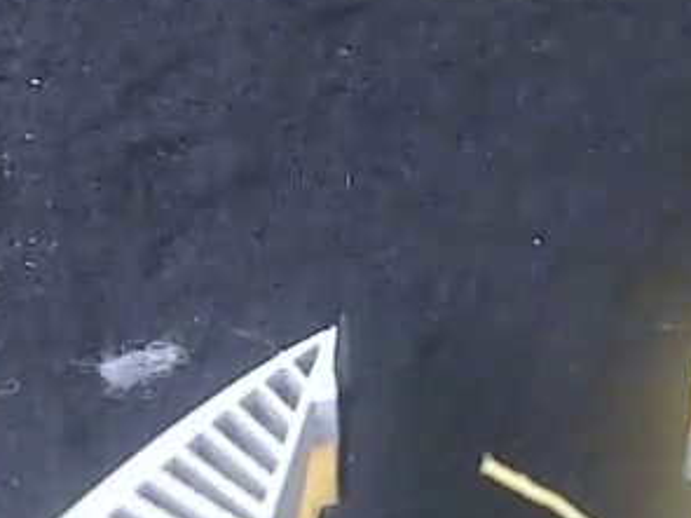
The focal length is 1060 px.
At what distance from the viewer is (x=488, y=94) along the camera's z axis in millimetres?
193

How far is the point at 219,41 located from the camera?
0.19 m

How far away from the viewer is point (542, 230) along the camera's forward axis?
18.7cm

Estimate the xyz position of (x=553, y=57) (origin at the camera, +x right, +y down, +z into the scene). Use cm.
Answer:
(3.9, -3.8, 19.8)

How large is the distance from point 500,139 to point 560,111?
0.01m

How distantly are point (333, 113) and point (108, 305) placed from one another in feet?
0.16

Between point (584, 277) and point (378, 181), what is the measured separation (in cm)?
4.0

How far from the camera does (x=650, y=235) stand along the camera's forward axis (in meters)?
0.19

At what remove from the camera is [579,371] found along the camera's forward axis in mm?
180

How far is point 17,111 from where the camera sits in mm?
180

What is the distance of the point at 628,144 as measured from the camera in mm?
195

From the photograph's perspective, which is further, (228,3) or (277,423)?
(228,3)

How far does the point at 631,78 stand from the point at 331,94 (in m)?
0.06

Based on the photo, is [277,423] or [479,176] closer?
[277,423]

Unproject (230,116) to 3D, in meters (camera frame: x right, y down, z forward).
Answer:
(-0.020, -0.025, 0.185)

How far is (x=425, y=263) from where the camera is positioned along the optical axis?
0.597ft

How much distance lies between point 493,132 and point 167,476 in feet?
0.35

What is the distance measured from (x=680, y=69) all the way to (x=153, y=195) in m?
0.10

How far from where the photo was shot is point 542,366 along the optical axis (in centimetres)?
17.9

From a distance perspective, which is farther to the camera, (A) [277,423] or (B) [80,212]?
(B) [80,212]

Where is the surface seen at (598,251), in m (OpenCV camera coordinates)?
(0.045, -0.001, 0.187)
